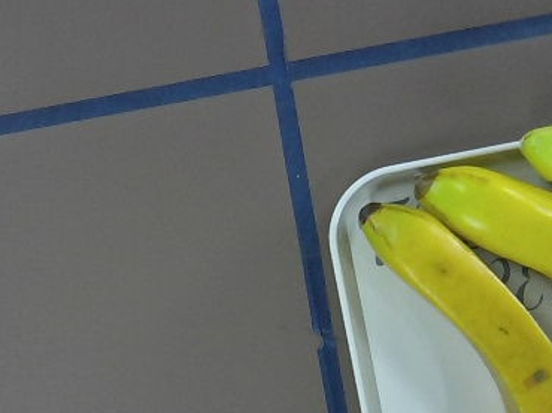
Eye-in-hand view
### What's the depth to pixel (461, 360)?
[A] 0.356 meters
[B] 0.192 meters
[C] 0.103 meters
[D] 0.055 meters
[A] 0.356 meters

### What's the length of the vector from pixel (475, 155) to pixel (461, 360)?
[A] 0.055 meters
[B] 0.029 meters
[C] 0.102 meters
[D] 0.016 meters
[C] 0.102 meters

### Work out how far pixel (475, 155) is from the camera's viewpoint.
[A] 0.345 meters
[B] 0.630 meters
[A] 0.345 meters

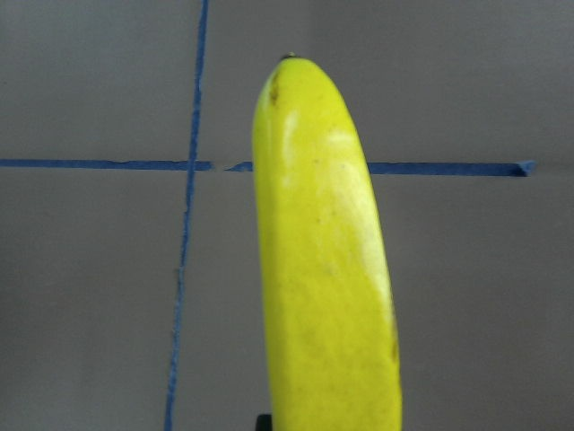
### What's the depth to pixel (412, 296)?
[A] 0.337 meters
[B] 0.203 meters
[A] 0.337 meters

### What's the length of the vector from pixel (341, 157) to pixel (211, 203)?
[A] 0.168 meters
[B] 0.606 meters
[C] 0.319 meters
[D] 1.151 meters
[C] 0.319 meters

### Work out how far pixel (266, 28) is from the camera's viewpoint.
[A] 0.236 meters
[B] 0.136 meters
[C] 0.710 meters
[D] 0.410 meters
[D] 0.410 meters

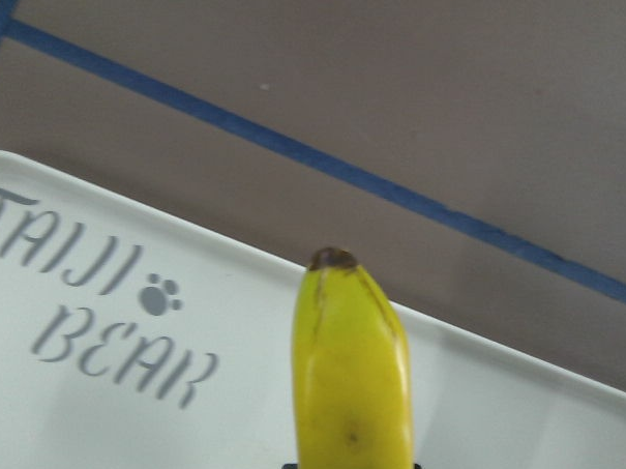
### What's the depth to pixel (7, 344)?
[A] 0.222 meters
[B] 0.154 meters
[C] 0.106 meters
[A] 0.222 meters

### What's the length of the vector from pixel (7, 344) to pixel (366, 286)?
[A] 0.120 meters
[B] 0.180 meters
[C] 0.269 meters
[B] 0.180 meters

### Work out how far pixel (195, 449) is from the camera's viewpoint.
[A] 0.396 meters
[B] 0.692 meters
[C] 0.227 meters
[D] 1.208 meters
[C] 0.227 meters

